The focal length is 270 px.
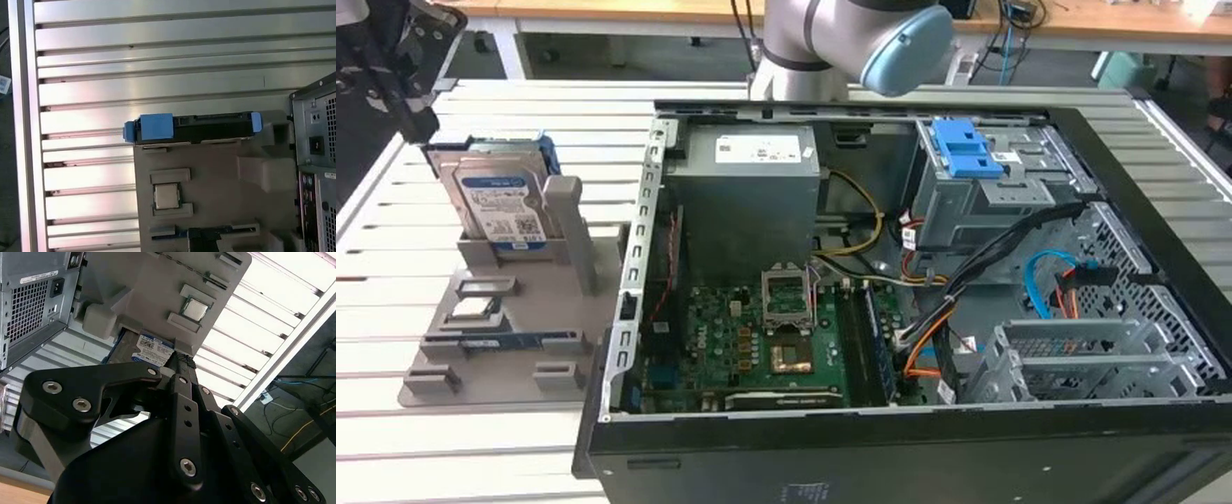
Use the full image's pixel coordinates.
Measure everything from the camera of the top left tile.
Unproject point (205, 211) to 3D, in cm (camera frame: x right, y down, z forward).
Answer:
(5.2, 11.8, 35.9)

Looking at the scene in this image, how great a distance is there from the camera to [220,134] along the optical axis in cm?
22.2

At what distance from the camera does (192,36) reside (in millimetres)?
392

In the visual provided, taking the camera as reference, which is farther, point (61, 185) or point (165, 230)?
point (61, 185)

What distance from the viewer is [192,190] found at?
36.2 centimetres

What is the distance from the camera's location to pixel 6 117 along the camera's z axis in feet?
4.112

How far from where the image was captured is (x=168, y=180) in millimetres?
359

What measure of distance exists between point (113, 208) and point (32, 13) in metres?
0.303

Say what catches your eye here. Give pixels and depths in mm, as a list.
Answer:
- disk (192, 126): 223 mm
- square chip (168, 195): 355 mm

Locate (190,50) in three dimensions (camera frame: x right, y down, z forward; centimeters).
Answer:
(3.3, -10.9, 39.0)

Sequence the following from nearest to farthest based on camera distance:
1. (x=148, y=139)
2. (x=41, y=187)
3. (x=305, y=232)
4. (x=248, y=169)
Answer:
1. (x=148, y=139)
2. (x=248, y=169)
3. (x=305, y=232)
4. (x=41, y=187)

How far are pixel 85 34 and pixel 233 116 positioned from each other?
0.906ft

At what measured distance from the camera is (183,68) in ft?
1.275

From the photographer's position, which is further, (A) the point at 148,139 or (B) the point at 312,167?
(B) the point at 312,167

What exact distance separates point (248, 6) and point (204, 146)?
0.217 meters

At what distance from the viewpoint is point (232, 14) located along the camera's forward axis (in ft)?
1.291

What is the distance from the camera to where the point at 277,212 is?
358 mm

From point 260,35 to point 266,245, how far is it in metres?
0.299
